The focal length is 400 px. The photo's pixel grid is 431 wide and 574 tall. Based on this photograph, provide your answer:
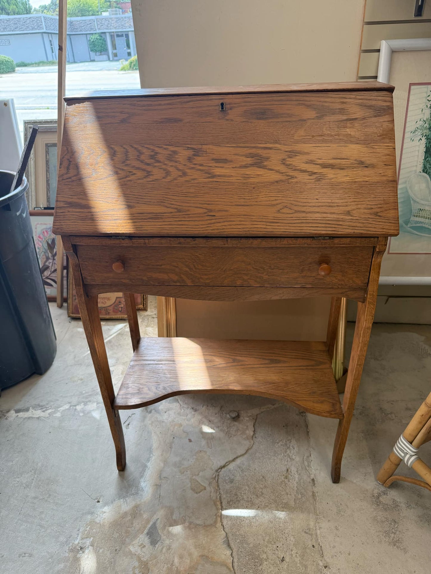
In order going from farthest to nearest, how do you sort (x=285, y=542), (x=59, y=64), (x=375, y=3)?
(x=59, y=64)
(x=375, y=3)
(x=285, y=542)

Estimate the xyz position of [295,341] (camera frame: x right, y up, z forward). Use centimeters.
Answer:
(40, -27, 196)

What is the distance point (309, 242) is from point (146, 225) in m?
0.49

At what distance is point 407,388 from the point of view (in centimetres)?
212

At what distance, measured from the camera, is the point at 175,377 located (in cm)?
174

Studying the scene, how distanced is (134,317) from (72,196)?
2.86ft

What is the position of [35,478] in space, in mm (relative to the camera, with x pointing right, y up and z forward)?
(-778, -832, 1714)

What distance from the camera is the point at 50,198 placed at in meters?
2.82

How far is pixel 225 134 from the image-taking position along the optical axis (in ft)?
4.13

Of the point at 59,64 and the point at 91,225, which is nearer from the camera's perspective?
the point at 91,225

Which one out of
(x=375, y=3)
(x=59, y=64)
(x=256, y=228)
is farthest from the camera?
(x=59, y=64)

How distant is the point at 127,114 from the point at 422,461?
1.69m

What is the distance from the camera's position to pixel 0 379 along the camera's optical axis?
2.12 meters

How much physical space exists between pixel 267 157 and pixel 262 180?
79 mm

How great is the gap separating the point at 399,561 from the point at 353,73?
6.39 feet

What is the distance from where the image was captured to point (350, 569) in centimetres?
138

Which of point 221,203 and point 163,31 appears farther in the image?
point 163,31

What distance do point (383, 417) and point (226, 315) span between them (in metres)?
0.93

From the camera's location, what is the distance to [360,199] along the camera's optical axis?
3.83 ft

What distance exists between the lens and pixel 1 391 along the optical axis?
2.13 m

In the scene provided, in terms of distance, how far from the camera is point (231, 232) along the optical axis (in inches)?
45.9

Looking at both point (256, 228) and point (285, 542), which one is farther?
point (285, 542)

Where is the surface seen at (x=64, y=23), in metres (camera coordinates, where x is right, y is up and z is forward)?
(-0.85, 1.49, 2.23)
